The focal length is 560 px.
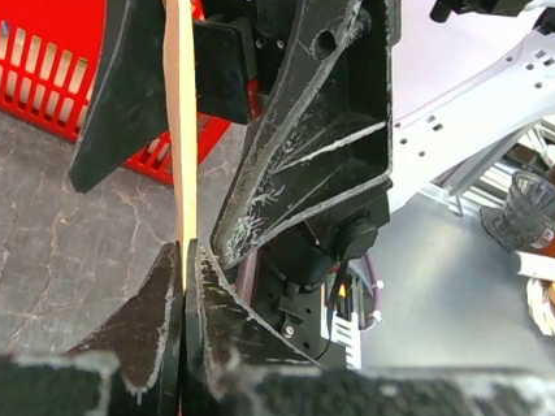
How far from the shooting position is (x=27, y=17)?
45.0cm

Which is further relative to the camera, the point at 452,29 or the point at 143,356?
the point at 452,29

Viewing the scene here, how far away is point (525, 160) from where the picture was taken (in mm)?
1081

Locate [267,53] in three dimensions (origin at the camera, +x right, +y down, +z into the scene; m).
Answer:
(-0.005, -0.069, 0.252)

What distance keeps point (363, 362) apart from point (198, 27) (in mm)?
405

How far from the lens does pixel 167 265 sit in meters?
0.122

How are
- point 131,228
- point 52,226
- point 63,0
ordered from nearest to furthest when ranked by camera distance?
point 63,0 → point 52,226 → point 131,228

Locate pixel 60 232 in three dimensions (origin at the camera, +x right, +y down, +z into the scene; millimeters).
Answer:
(-193, 22, 479)

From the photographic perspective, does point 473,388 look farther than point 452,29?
No

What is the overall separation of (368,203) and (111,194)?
245mm

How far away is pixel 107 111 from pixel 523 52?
0.386 meters

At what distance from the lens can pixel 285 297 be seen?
0.540 metres

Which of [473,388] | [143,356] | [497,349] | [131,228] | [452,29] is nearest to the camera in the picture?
[473,388]

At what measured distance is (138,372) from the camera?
6.8cm

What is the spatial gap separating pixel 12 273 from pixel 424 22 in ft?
1.905

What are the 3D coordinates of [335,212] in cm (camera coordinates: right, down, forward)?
(4.6, 0.3, 47.6)

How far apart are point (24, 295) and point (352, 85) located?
1.079 ft

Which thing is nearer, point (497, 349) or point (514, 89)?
point (514, 89)

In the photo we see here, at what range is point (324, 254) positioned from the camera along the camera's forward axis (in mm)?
521

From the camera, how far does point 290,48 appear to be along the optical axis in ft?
0.623

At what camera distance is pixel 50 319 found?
1.374 feet

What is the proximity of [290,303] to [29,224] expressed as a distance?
250mm

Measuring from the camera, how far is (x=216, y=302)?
0.100 metres
